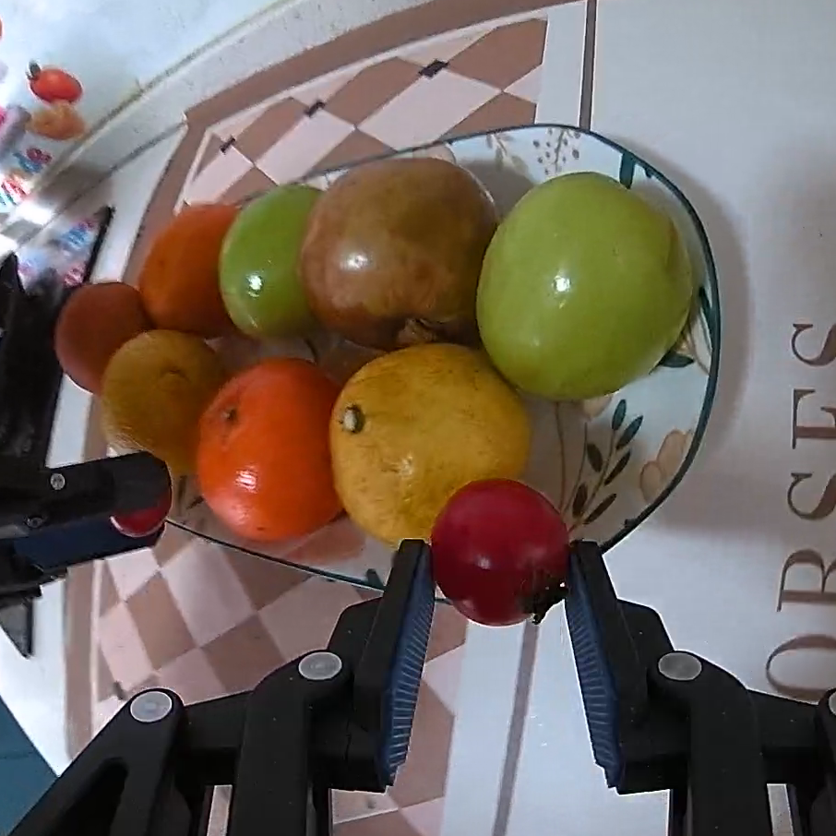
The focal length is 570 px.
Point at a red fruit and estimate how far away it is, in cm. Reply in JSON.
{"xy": [498, 551], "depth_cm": 11.1}
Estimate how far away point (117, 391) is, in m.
0.19
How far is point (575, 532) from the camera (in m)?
0.15
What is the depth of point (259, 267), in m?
0.18
